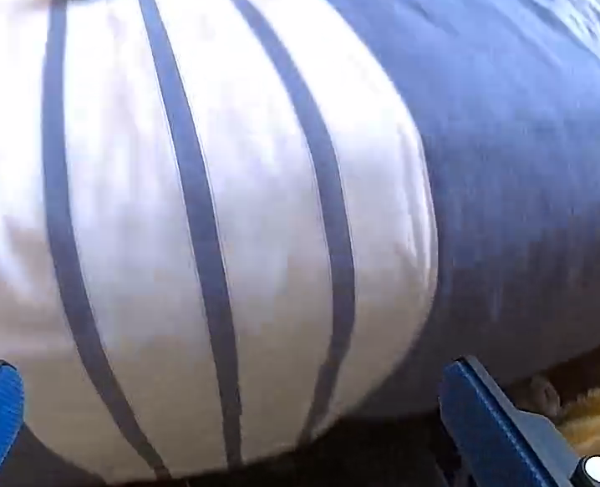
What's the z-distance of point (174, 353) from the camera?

20.0 cm

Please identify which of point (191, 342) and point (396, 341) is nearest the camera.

point (191, 342)

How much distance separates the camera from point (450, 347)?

27.5 cm

